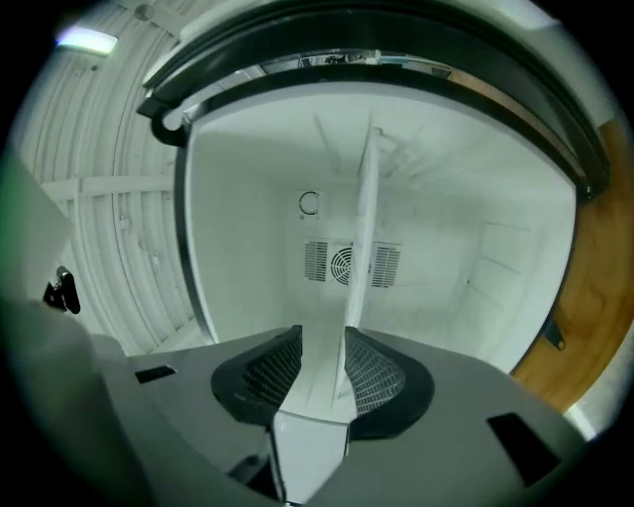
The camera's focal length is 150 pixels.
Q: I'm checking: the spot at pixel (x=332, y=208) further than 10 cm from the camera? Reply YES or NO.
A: YES
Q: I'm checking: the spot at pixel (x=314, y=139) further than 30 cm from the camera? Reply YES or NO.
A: NO
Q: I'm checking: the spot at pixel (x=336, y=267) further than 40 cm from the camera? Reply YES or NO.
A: NO
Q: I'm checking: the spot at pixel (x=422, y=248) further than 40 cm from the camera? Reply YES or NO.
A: NO
